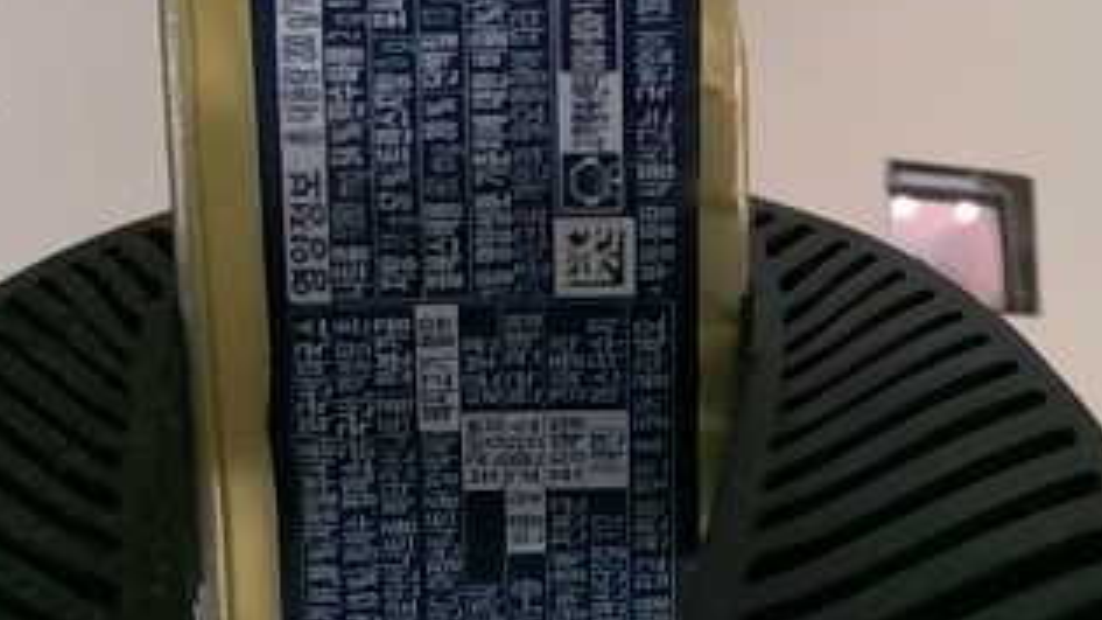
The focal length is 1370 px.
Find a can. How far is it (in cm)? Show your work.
Pixel: (456, 148)
Edge pixels: (191, 338), (739, 306)
Size in pixels = sqrt((739 - 191)^2 + (338 - 306)^2) = 549 px
Real size: about 4.6 cm
Distance = focal length * real size / size in pixels = 1370 * 4.6 / 549 = 11.5 cm
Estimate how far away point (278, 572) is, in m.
0.12
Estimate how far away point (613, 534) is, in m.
0.12
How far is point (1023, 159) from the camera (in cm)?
51.3
